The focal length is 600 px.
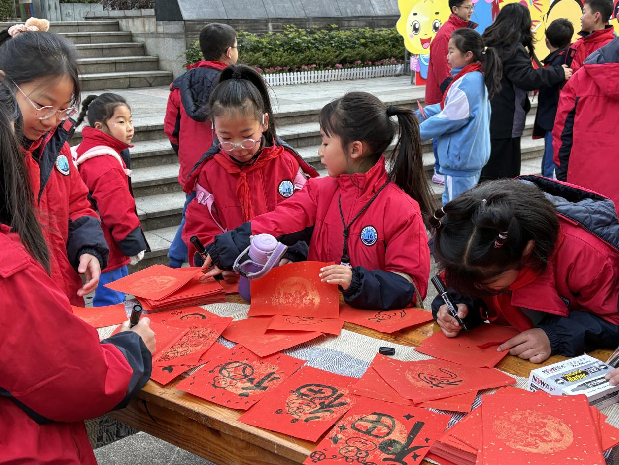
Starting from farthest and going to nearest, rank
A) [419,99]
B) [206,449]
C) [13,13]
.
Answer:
[13,13] → [419,99] → [206,449]

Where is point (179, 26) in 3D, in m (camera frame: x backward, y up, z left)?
(-9.55, 3.26, 2.07)

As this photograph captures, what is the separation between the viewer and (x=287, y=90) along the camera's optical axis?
9.62 meters

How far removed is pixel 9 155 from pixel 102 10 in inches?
528

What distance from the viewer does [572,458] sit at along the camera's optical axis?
4.01ft

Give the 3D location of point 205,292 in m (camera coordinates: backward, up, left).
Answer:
(-2.18, -0.22, 0.38)

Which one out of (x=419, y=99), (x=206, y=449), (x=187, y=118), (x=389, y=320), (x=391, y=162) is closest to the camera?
(x=206, y=449)

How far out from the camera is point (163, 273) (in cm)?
232

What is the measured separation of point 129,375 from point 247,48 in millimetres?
9137

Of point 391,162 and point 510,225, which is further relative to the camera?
point 391,162

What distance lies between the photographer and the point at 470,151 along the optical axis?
182 inches

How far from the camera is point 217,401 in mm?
1562

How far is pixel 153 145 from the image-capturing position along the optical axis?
608 centimetres

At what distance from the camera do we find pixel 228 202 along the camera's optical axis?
2.64m

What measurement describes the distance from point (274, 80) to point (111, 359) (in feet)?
30.4

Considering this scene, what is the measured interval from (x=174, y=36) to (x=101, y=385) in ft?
29.3

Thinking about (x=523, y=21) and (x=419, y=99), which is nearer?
(x=523, y=21)

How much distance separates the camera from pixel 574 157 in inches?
154

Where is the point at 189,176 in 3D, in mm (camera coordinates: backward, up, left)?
(-2678, 247, 533)

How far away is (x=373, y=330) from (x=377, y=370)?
30 centimetres

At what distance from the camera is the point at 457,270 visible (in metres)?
1.73

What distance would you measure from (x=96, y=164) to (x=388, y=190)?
189 cm

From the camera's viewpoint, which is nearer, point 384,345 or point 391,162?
point 384,345
